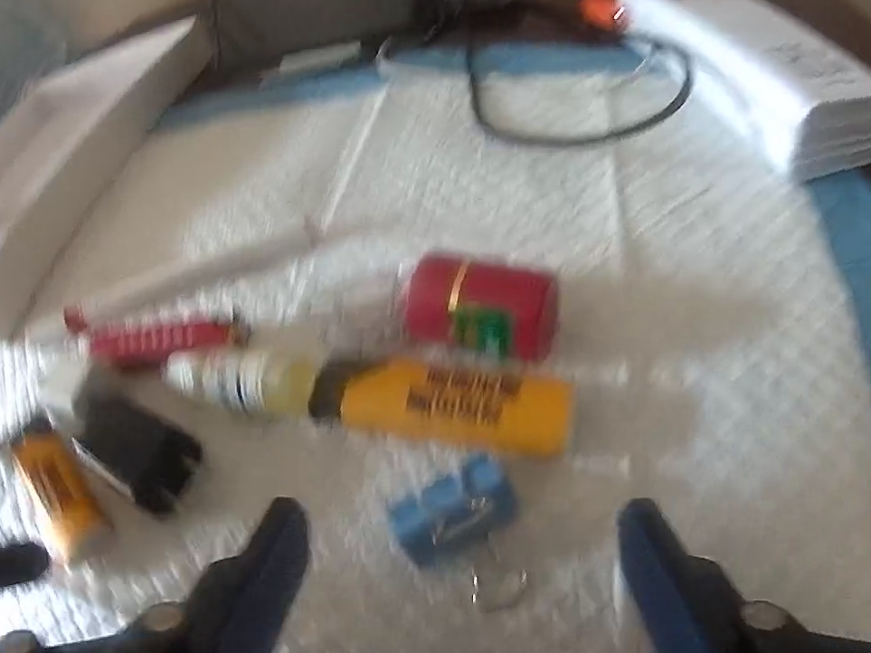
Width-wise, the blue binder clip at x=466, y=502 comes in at 0.7 in.
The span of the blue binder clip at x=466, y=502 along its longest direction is 1.2 in.
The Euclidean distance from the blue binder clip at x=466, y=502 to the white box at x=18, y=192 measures 17.9 in.
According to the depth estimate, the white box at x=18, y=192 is 13.3 in from the camera.
